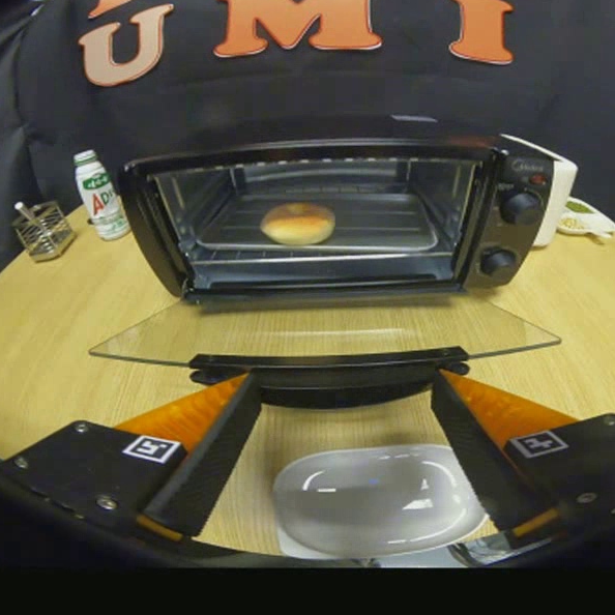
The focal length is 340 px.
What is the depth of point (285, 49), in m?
0.612
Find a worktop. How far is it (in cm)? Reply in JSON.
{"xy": [66, 323], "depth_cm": 32.2}
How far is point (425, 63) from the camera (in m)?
0.634
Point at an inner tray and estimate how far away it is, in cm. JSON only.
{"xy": [398, 237], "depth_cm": 34.1}
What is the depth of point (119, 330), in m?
0.320
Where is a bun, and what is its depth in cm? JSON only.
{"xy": [299, 225], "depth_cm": 33.9}
